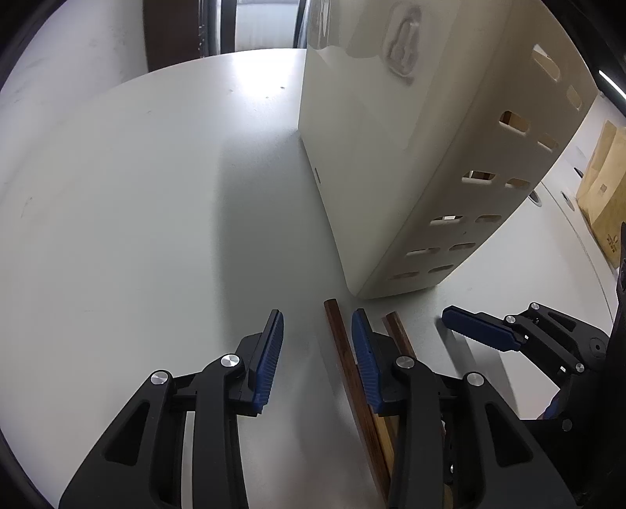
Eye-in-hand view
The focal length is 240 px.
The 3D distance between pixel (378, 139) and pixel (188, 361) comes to 5.6 inches.
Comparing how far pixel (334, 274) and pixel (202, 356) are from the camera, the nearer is pixel (202, 356).
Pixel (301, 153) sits 8.3 inches from the camera.
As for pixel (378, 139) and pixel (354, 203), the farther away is pixel (354, 203).
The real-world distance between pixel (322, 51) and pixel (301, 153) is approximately 4.1 inches.
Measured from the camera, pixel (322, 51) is 4.5 inches away.
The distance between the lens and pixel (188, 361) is 4.3 inches.
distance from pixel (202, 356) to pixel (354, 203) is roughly 4.5 inches
